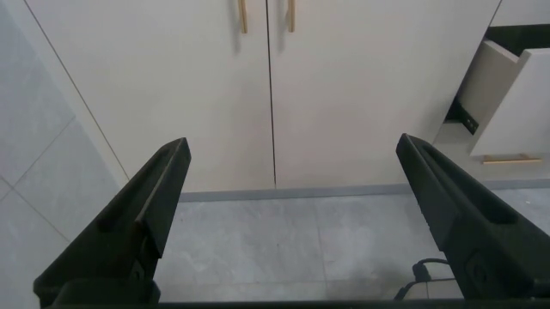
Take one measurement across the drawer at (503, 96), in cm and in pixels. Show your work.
Real size ~ 26.8 cm
Edge pixels: (503, 27), (503, 154)
Size in pixels = 154 - 27 = 127 px
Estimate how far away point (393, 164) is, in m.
0.773
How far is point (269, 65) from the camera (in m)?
0.562
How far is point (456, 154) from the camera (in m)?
0.746
